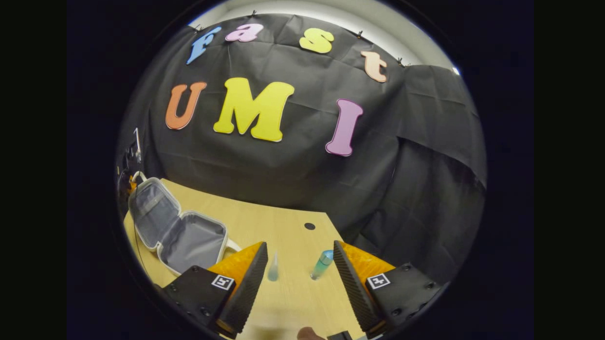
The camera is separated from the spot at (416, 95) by 74.4 cm.
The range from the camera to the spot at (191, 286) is 4.6 cm.
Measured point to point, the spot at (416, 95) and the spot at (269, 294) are 136.2 cm apart.
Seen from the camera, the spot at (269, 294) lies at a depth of 30.3 cm.
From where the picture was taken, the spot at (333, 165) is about 82.6 cm away.
